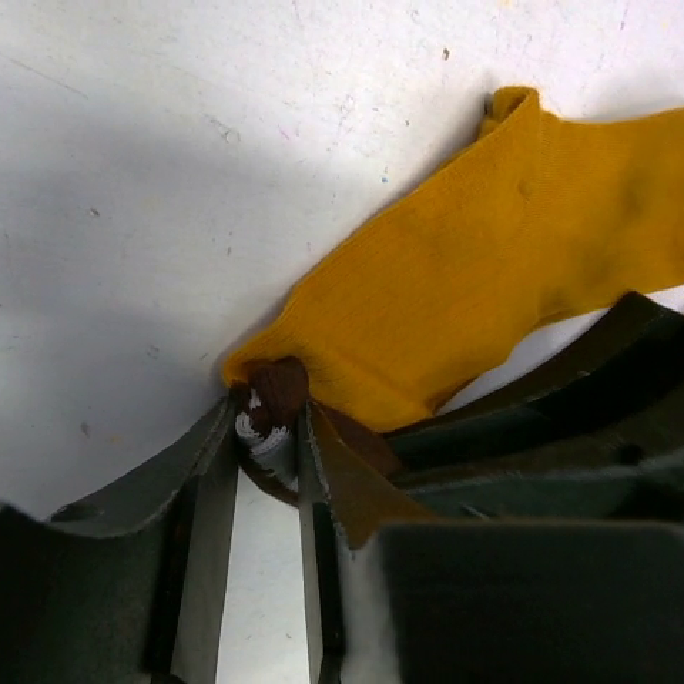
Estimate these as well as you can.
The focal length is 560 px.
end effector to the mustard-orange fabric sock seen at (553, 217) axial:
9.2cm
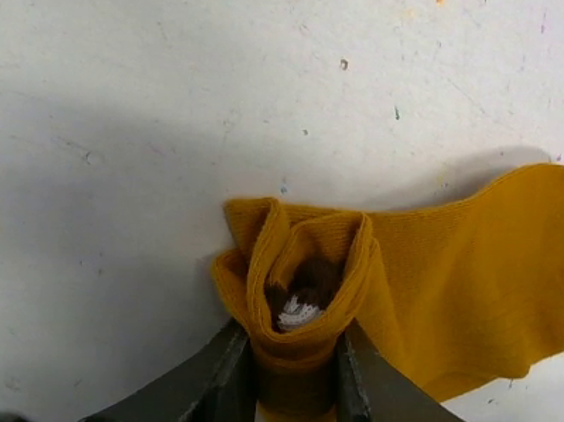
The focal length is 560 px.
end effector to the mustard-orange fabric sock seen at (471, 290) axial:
3.5cm
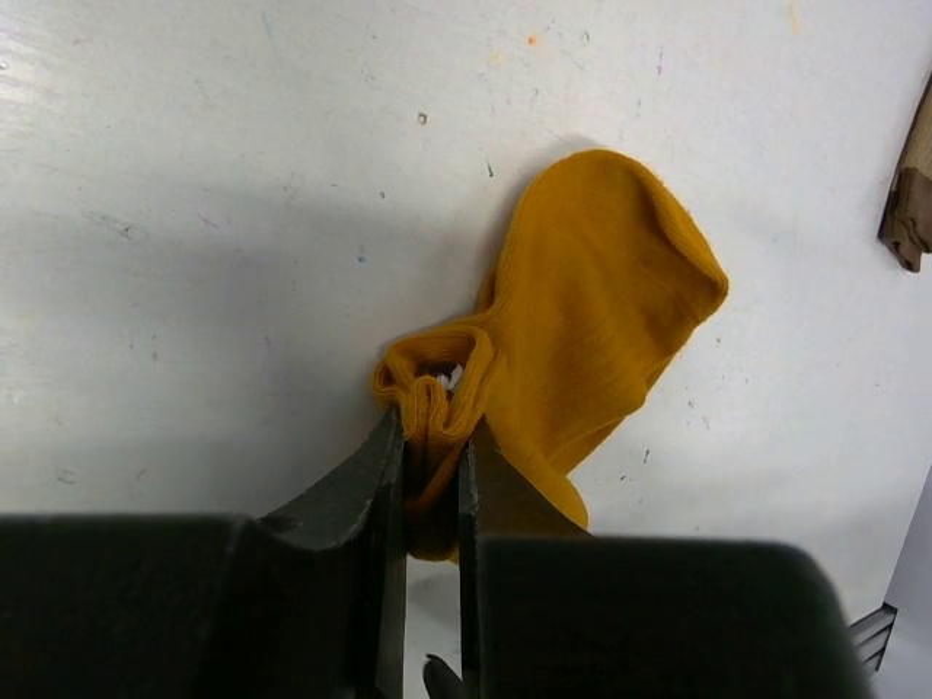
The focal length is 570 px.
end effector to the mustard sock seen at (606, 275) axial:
5.2cm
